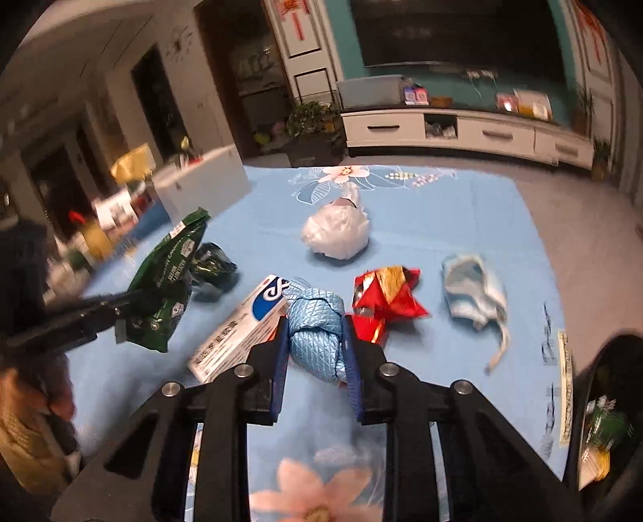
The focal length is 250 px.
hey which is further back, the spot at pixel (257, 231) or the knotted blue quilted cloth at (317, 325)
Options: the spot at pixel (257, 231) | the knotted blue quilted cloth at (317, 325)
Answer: the spot at pixel (257, 231)
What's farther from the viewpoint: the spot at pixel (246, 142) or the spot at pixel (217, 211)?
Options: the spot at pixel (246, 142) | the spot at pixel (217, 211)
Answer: the spot at pixel (246, 142)
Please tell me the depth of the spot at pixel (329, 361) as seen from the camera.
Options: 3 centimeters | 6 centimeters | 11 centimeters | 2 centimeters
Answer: 11 centimeters
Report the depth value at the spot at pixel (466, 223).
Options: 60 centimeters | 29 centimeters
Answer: 29 centimeters
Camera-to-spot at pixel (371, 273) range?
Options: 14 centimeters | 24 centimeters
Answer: 24 centimeters
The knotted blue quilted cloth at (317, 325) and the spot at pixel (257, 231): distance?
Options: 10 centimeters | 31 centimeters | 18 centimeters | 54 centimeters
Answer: 31 centimeters
